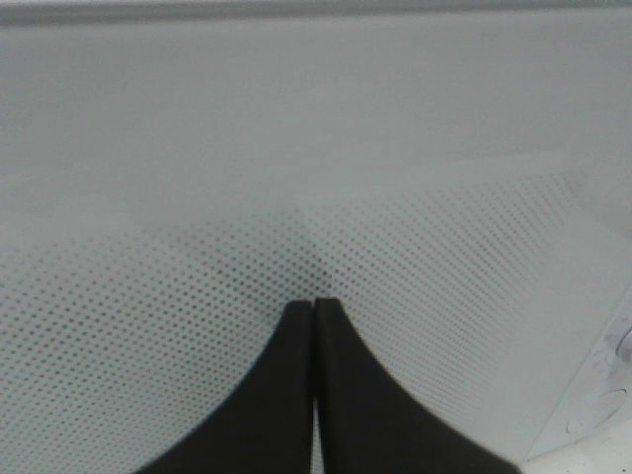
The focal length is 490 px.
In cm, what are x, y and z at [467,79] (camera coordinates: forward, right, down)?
(11.4, 3.6, -3.2)

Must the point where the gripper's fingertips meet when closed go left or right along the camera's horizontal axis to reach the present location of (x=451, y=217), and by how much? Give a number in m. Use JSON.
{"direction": "right", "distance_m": 0.038}

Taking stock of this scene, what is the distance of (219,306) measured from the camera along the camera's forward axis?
0.119 meters

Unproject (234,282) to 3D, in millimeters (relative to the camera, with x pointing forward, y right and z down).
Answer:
(117, -19, 16)

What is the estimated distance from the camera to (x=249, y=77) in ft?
0.314

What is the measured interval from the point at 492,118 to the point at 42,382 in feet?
0.401

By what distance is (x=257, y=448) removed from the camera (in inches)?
2.49

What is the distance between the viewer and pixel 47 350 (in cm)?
10.7

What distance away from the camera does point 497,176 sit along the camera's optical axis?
134 mm

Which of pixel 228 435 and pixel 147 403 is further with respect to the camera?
pixel 147 403

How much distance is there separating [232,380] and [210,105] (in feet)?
0.250

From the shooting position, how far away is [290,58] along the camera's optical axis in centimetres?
9.7

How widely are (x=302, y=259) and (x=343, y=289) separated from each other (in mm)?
18

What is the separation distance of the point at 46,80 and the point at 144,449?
3.88 inches

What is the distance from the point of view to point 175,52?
8.9cm

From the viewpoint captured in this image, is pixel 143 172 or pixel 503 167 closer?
pixel 143 172

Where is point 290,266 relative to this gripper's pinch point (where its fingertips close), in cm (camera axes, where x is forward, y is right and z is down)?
(0.1, -0.6, -1.9)

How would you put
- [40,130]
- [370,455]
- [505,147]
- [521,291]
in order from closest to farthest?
[370,455]
[40,130]
[505,147]
[521,291]

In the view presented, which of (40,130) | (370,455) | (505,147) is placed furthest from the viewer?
(505,147)

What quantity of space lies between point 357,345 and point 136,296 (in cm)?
5.1

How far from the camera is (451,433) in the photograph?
6.6 cm

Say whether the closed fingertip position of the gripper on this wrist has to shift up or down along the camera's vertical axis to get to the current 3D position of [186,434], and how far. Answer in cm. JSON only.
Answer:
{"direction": "down", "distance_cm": 2.9}

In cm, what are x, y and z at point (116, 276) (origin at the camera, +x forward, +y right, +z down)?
(10.5, -4.2, 1.3)

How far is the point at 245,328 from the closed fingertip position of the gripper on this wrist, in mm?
18

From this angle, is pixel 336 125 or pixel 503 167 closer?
pixel 336 125

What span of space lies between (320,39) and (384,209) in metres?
0.046

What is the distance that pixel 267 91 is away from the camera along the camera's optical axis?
0.098 metres
